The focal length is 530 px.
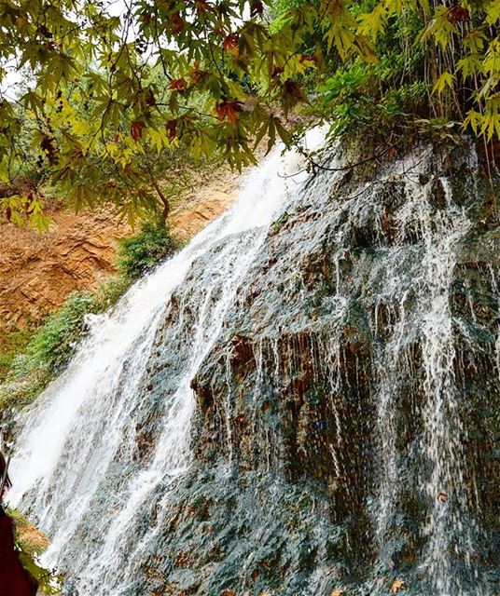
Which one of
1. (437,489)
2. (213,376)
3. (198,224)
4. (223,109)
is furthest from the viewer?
(198,224)

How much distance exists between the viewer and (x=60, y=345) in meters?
10.2

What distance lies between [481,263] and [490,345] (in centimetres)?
82

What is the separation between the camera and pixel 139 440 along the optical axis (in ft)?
19.0

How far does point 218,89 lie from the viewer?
1.96 m

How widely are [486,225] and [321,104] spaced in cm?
229

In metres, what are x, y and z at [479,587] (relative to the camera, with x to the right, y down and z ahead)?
(1.55, 1.95, 3.54)

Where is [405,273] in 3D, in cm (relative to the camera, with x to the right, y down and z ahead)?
(145, -23, 492)

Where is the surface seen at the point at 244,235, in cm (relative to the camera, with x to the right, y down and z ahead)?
(-7, -90, 752)

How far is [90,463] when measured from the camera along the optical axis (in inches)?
251

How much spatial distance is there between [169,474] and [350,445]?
1.91m

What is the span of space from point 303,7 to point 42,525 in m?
6.15

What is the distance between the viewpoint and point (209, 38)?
2.02 metres

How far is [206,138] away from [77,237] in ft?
37.4

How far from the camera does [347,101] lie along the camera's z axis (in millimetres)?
5953

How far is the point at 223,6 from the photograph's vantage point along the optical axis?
2014 mm

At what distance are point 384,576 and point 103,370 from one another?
5409mm

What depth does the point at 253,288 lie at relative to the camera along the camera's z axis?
594 cm

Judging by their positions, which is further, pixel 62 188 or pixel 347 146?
pixel 347 146

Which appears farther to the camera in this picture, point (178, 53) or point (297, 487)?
point (297, 487)

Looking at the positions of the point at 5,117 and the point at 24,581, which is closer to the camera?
the point at 24,581

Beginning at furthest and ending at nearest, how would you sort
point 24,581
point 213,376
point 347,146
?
1. point 347,146
2. point 213,376
3. point 24,581

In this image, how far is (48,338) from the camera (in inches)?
406
